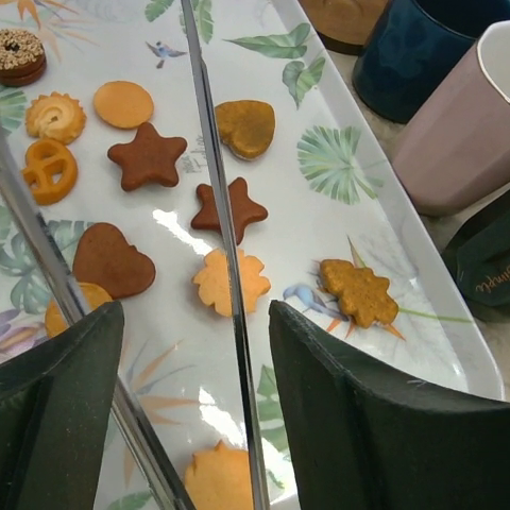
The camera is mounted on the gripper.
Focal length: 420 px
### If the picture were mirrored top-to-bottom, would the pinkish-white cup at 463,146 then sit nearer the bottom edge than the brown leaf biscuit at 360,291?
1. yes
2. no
1

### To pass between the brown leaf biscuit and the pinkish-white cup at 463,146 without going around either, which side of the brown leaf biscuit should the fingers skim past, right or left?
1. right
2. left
1

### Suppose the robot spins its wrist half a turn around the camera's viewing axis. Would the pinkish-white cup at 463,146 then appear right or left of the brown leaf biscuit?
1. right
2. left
2

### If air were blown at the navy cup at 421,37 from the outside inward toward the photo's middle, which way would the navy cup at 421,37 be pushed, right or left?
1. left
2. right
1

